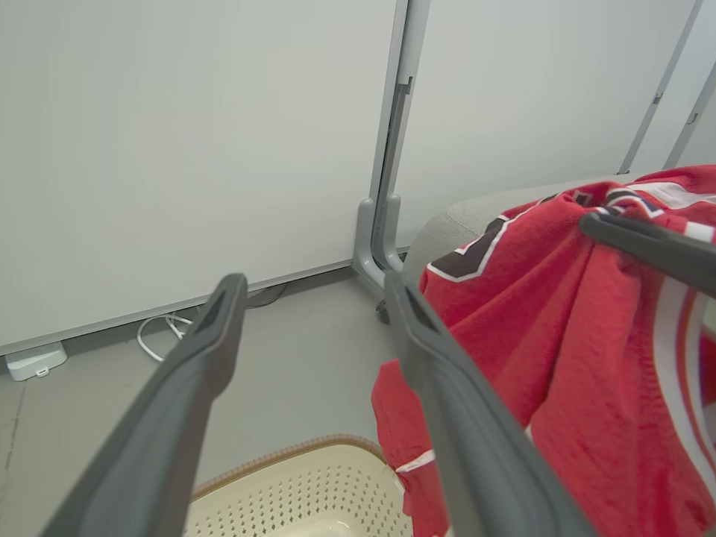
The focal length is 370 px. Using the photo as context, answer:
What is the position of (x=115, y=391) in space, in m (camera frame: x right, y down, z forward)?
(-0.434, 0.222, 0.616)

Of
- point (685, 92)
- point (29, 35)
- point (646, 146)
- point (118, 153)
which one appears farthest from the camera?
point (646, 146)

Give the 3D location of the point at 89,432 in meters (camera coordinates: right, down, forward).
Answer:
(-0.435, 0.268, 0.548)

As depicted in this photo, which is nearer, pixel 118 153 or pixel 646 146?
pixel 118 153

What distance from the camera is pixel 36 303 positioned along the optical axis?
565 mm

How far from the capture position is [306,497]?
457 millimetres

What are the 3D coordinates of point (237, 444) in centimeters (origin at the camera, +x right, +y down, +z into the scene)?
(-19.2, 28.3, 57.1)

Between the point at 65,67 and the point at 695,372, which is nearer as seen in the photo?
the point at 695,372

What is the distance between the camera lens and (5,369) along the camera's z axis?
0.619 m

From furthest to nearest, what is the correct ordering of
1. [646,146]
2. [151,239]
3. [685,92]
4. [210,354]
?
[646,146] > [685,92] > [151,239] > [210,354]

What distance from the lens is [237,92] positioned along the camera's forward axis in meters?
0.575

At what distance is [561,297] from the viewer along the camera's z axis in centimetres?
16.3

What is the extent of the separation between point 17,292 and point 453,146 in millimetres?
939

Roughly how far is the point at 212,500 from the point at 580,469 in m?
0.372

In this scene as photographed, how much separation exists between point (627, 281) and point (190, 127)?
0.609m

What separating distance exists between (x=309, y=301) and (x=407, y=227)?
1.074ft

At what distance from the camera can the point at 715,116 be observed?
116.9 centimetres

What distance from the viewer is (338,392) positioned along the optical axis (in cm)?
68.0

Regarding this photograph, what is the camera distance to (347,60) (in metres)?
0.651

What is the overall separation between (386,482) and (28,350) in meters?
0.678

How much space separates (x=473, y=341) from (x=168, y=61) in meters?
0.575

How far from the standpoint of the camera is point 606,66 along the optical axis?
1039mm

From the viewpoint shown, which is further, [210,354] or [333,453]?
[333,453]
